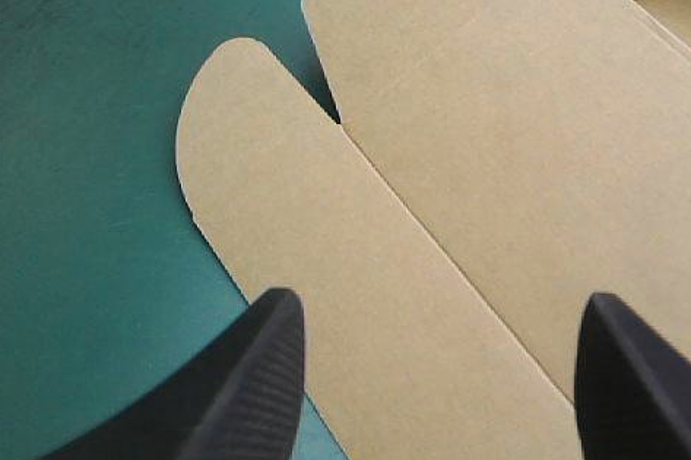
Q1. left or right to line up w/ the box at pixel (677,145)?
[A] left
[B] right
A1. B

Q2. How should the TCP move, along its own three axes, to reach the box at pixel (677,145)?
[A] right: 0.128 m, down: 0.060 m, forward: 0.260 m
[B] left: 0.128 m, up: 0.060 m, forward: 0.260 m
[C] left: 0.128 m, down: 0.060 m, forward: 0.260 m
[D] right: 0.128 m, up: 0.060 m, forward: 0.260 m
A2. A

